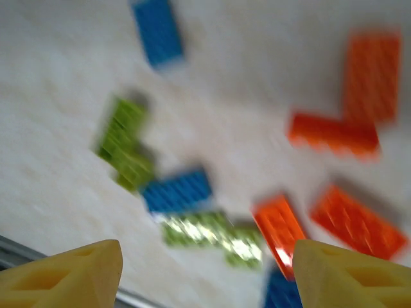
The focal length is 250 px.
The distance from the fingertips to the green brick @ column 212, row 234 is 0.145 m.
